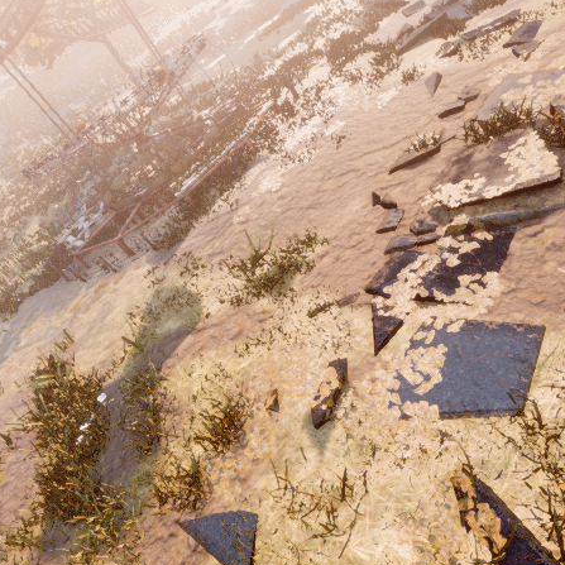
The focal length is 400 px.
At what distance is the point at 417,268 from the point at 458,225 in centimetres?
98

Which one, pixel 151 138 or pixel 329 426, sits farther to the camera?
pixel 151 138

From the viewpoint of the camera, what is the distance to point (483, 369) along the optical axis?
5412 millimetres

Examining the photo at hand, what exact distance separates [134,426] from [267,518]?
3.87m

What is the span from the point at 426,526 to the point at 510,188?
220 inches

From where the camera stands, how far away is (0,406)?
11.8 meters

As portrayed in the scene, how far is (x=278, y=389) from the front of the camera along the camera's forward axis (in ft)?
21.5

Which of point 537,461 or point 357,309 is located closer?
point 537,461

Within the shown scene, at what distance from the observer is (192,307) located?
32.8 ft

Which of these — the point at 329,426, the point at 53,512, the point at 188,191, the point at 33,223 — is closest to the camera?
the point at 329,426

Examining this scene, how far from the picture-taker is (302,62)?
22039 millimetres

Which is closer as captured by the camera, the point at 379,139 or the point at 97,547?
the point at 97,547

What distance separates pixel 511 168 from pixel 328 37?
17564 millimetres

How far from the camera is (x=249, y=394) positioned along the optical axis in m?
6.83

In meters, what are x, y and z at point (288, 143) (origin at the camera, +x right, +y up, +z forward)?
(0.18, 4.80, 14.30)

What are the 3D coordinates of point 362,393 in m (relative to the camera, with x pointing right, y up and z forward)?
(1.16, -1.66, 5.99)

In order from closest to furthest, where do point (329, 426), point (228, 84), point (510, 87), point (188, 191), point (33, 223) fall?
point (329, 426)
point (510, 87)
point (188, 191)
point (228, 84)
point (33, 223)

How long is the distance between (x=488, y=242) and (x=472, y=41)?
379 inches

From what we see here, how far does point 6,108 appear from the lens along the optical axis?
58.7 metres

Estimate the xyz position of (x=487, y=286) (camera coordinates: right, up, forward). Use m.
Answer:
(3.10, -0.07, 6.34)

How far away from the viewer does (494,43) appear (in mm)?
12192

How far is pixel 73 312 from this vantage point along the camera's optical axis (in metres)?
14.4

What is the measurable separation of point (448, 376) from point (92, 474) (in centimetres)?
663
